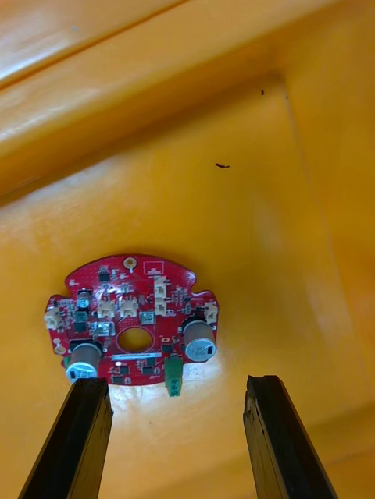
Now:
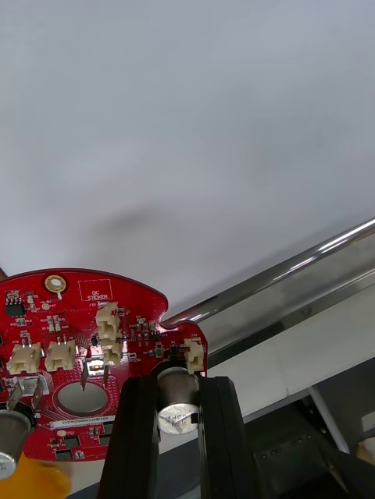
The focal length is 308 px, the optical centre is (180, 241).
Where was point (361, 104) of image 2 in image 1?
out of view
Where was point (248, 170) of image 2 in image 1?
out of view
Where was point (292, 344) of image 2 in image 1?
out of view
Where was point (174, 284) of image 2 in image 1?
out of view
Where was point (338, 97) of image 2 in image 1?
out of view
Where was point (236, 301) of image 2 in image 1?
out of view
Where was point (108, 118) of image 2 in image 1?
out of view
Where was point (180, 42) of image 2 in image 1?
out of view
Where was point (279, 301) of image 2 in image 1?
out of view
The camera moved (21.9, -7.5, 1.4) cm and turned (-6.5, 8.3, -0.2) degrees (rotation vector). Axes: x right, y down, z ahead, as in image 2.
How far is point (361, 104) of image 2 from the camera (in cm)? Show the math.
In image 1: out of view, so can't triangulate
Depth ~ 17.0 cm
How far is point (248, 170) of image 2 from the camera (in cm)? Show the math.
In image 1: out of view, so can't triangulate
Depth ~ 17.1 cm
